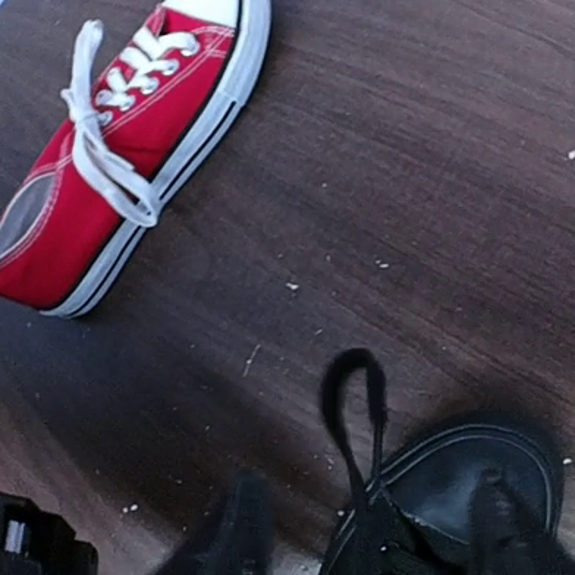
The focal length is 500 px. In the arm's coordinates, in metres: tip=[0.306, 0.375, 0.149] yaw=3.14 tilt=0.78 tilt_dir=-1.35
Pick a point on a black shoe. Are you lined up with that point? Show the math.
Black shoe: at (431, 470)
Spot straight below the gripper: (422, 448)
Gap right in the picture ≈ 0.003 m
Gap up in the picture ≈ -0.009 m
Picture right, in the arm's axes = (cos(yaw), sin(yaw)) = (cos(3.14), sin(3.14)) = (-1.000, 0.002)
Picture up, in the arm's axes = (-sin(yaw), cos(yaw)) = (-0.002, -1.000)
Move = gap right × picture right + gap up × picture up = 0.003 × (-1.000, 0.002) + (-0.009) × (-0.002, -1.000) = (-0.003, 0.009) m
Target = tip + move = (0.306, 0.375) + (-0.003, 0.009) = (0.303, 0.384) m
Length of the move = √((-0.003)² + 0.009²) = 0.009 m
Lined up (within 0.02 m)? 0.009 < 0.02, so yes
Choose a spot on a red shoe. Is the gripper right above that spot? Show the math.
Red shoe: at (144, 125)
Spot straight below the gripper: (422, 448)
Gap right in the picture ≈ -0.137 m
Gap up in the picture ≈ 0.158 m
Picture right, in the arm's axes = (cos(yaw), sin(yaw)) = (cos(3.14), sin(3.14)) = (-1.000, 0.002)
Picture up, in the arm's axes = (-sin(yaw), cos(yaw)) = (-0.002, -1.000)
Move = gap right × picture right + gap up × picture up = -0.137 × (-1.000, 0.002) + 0.158 × (-0.002, -1.000) = (0.137, -0.158) m
Target = tip + move = (0.306, 0.375) + (0.137, -0.158) = (0.443, 0.217) m
Length of the move = √(0.137² + (-0.158)²) = 0.209 m
Lined up (within 0.02 m)? 0.209 ≥ 0.02, so no
